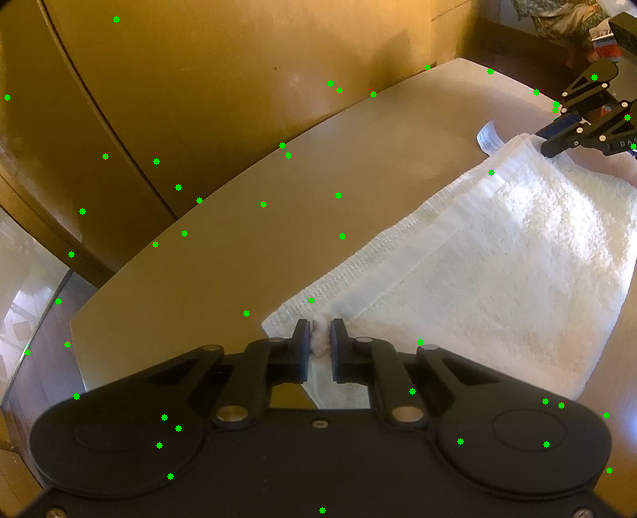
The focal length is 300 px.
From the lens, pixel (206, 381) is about eight centimetres away.
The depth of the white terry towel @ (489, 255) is eighteen centimetres.
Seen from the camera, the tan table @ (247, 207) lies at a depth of twenty-six centimetres.
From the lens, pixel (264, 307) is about twenty centimetres away.
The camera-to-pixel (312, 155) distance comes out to twenty-eight centimetres.
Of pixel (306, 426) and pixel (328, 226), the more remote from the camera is pixel (328, 226).
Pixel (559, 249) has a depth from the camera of seventeen centimetres.
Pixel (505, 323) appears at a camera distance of sixteen centimetres.
